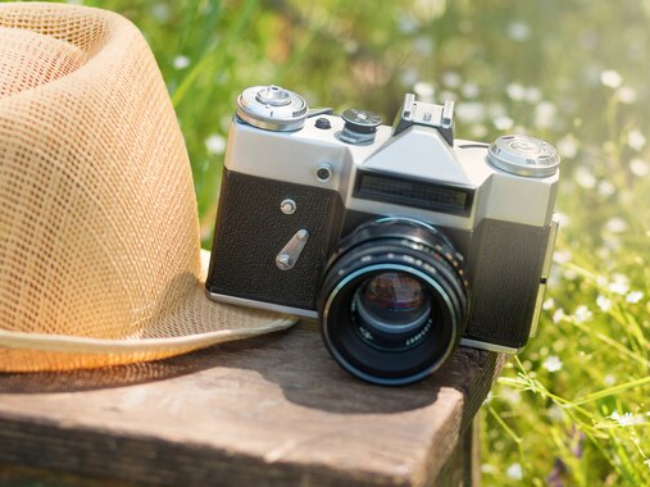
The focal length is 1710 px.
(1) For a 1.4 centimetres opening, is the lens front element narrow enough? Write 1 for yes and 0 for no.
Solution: 0
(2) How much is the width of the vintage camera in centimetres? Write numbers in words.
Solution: Thirteen centimetres.
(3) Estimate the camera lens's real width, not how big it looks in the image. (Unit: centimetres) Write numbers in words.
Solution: Six centimetres.
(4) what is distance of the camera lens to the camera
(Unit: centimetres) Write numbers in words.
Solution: Sixty-eight centimetres.
